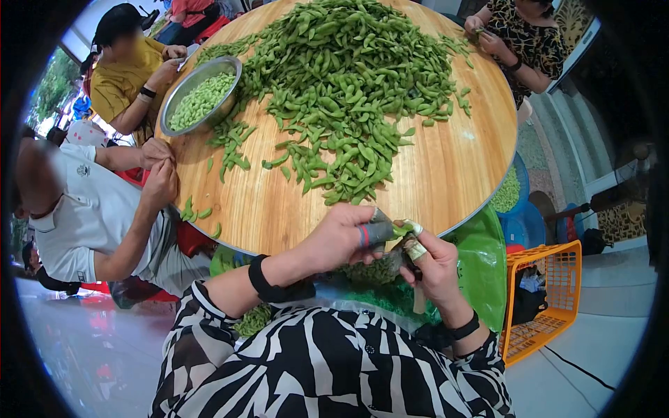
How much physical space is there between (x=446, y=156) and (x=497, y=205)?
0.611 metres

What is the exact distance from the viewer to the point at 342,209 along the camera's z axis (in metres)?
0.249

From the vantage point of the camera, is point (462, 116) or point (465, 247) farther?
point (465, 247)

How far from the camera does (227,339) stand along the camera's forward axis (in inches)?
8.66

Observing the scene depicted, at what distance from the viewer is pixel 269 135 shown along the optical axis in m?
0.404

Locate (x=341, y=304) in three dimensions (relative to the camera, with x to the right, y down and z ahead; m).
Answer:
(0.009, 0.146, 0.343)

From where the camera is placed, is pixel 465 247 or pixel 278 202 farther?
pixel 465 247

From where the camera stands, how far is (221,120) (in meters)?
0.398

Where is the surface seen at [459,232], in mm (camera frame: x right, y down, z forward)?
(323, 39, 496)

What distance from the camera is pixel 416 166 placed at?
0.375m

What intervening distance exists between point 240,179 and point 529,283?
0.894m

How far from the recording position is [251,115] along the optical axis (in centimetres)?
41.8

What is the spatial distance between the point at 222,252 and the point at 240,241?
19.3cm

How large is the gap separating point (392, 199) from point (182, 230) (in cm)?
80.7

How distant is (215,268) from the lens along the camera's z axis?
1.591ft

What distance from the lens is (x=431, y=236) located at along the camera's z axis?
0.855ft

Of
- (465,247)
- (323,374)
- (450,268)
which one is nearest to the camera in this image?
(323,374)

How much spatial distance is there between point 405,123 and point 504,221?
2.954 feet

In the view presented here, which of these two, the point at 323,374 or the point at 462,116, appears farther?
the point at 462,116

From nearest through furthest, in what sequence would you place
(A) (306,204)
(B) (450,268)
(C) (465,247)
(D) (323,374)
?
(D) (323,374), (B) (450,268), (A) (306,204), (C) (465,247)

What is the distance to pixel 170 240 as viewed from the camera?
1.991 ft

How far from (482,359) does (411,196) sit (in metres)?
0.326

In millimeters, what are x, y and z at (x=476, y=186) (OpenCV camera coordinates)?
(282, -63, 362)
